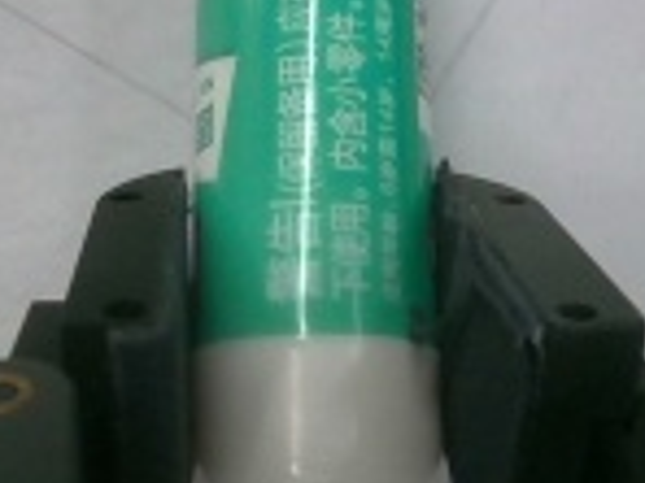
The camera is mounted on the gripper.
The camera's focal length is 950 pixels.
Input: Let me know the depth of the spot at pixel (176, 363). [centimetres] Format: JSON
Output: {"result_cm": 7.6}
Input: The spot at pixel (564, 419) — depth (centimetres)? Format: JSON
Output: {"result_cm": 7.7}
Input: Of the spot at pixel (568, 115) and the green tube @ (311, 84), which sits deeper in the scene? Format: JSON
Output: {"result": "spot at pixel (568, 115)"}
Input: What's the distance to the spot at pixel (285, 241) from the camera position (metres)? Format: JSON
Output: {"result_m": 0.088}
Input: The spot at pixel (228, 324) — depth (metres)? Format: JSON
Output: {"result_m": 0.089}
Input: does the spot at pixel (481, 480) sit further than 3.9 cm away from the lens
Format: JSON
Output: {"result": true}
